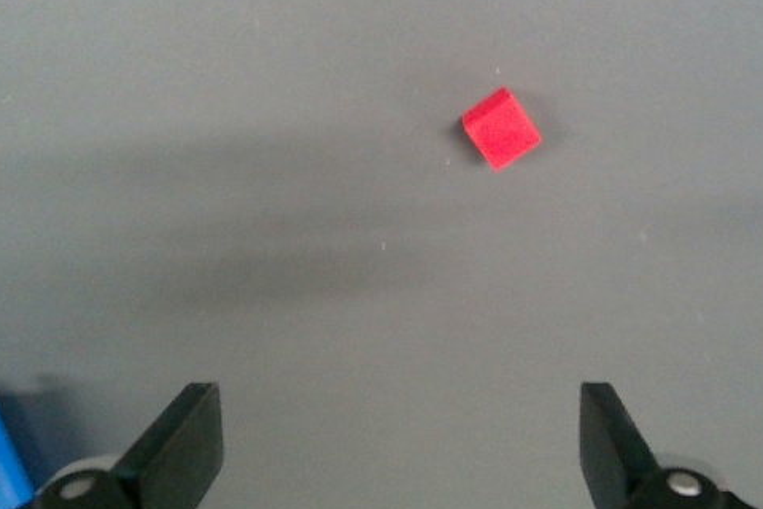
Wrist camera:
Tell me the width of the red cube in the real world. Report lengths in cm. Roughly 3.6 cm.
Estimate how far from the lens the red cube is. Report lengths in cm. The depth is 38.1 cm.
